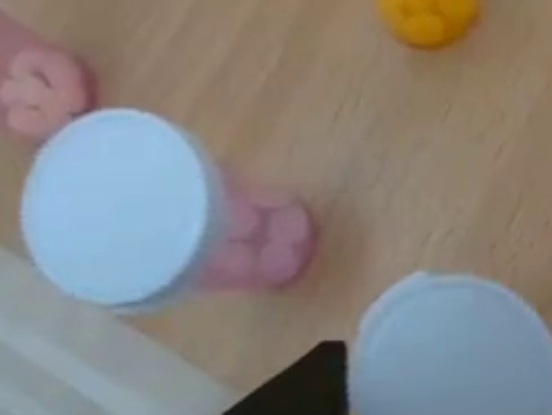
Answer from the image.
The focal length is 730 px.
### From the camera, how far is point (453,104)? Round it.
Roughly 15 centimeters from the viewpoint.

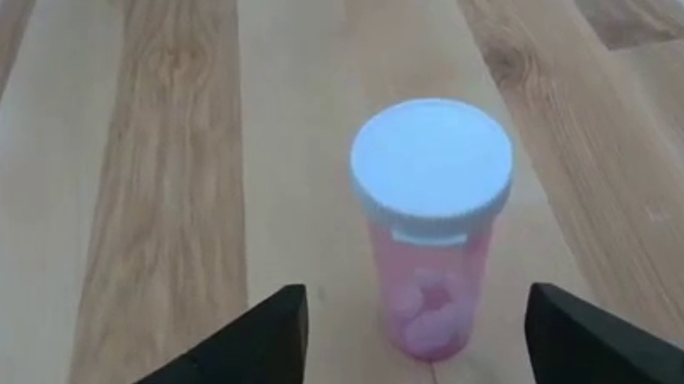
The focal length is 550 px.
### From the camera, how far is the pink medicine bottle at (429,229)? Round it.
Roughly 9 centimeters from the viewpoint.

